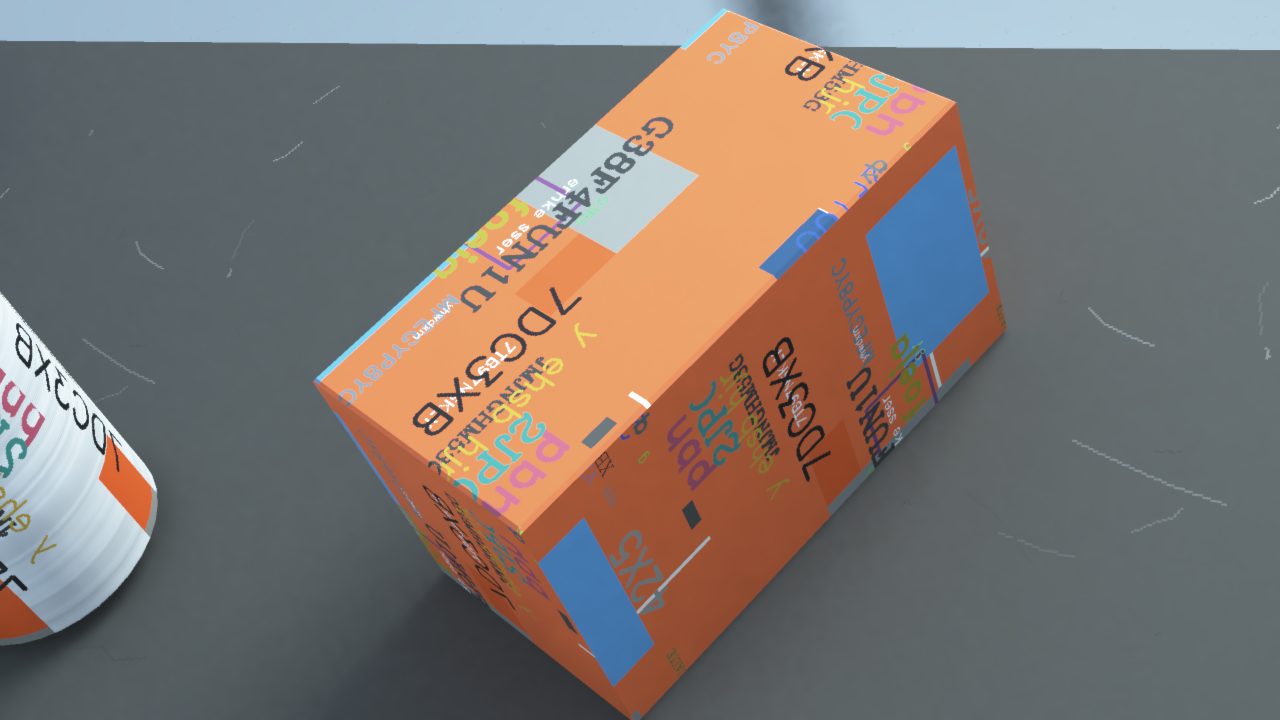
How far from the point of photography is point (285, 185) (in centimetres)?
52.3

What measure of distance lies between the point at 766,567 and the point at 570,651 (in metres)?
0.046

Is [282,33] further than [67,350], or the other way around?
[282,33]

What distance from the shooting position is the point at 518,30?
2.144m

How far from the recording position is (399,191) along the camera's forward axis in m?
0.506

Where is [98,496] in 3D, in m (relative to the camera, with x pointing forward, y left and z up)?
(0.421, 0.128, -0.032)

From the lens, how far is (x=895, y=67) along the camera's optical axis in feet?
1.566

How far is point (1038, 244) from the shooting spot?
42.3 centimetres

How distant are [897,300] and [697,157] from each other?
5.1 centimetres

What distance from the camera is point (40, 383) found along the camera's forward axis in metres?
0.404

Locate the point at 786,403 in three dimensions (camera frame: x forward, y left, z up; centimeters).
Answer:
(36.0, -3.0, -0.9)

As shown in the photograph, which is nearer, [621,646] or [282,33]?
[621,646]

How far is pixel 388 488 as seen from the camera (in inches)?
15.19

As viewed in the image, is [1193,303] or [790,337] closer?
[790,337]

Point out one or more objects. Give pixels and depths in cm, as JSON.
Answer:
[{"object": "box", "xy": [679, 350], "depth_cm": 33.6}]

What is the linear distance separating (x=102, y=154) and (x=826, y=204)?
0.975 ft

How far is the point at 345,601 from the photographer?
41.6cm

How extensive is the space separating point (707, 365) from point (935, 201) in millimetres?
66
